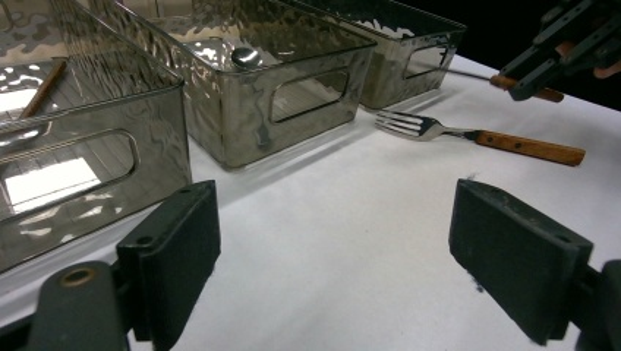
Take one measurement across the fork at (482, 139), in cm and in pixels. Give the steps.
Physical size ≈ 20.1 cm
Endpoints: (377, 120), (581, 158)
Size in the image = √((581 - 377)² + (158 - 120)²) = 208 px
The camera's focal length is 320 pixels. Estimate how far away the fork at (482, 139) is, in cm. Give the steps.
Distance = focal length · physical size / size in the image = 320 · 20.1 / 208 = 30.9 cm
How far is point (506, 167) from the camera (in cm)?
29.3
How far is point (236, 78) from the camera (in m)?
0.189
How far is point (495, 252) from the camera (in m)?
0.078
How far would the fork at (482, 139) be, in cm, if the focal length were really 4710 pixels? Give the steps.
Distance = focal length · physical size / size in the image = 4710 · 20.1 / 208 = 455.1 cm
